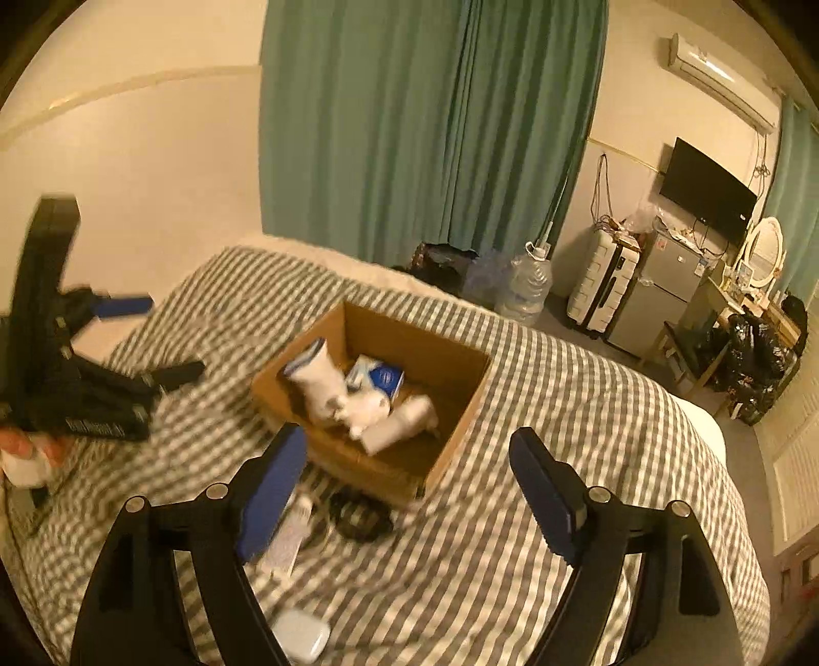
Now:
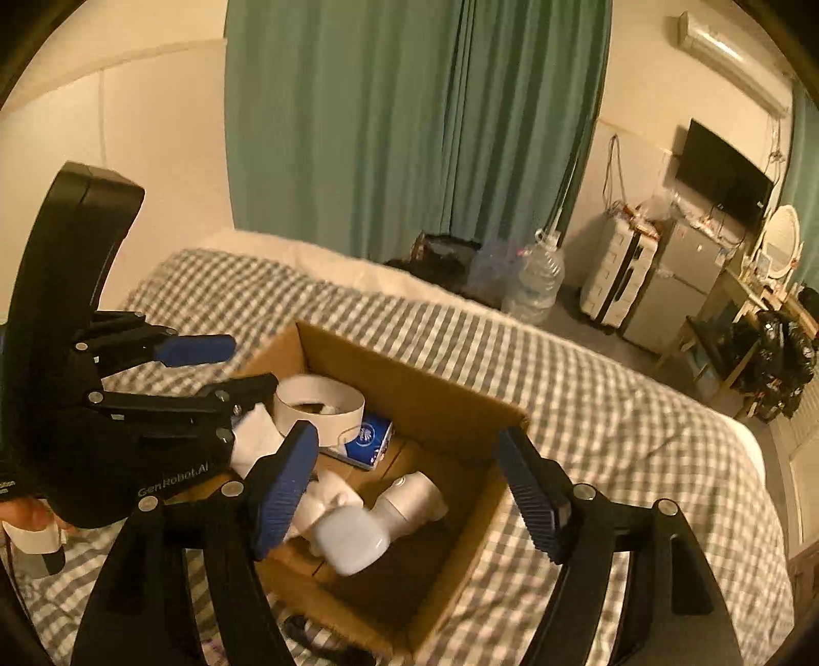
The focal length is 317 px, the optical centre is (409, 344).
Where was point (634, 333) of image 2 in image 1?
[617, 338]
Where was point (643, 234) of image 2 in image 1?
[625, 246]
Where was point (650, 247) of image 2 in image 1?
[632, 258]
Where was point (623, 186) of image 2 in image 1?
[610, 201]
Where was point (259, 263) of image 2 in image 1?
[298, 261]
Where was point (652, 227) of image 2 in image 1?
[634, 239]
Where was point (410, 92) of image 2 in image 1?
[416, 112]
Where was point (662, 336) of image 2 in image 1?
[642, 340]
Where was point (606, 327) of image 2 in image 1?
[592, 332]
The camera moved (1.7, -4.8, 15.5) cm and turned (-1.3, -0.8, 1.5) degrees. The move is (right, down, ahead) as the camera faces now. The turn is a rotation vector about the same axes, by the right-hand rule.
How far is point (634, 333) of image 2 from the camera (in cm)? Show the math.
In image 1: (617, 338)
Lens distortion: too large to triangulate
Estimated depth ≈ 152.0 cm
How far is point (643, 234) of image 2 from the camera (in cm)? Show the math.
In image 1: (625, 246)
Lens distortion: too large to triangulate
Estimated depth ≈ 121.1 cm
